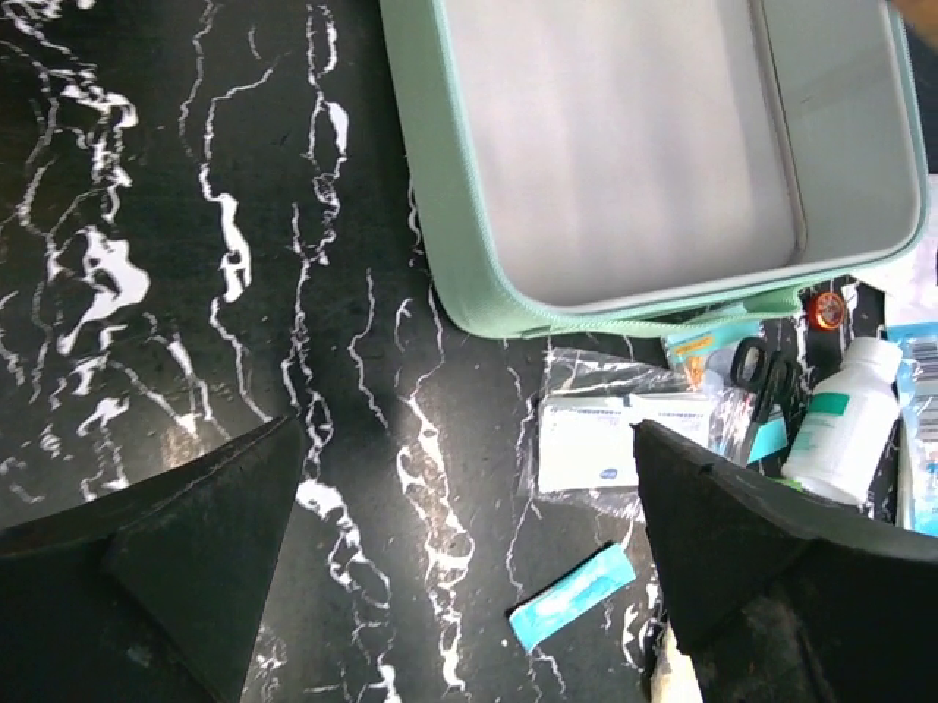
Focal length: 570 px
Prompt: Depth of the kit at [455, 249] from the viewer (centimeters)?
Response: Maybe 25.4 centimeters.

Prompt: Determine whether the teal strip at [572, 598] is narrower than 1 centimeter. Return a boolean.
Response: false

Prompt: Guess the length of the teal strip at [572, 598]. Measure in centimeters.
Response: 7.6 centimeters end to end.

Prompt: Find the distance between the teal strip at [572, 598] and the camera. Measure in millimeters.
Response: Roughly 315 millimeters.

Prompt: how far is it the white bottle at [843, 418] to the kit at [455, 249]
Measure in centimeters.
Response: ~25.0 centimeters

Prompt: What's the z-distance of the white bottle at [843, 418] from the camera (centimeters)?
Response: The depth is 32.9 centimeters.

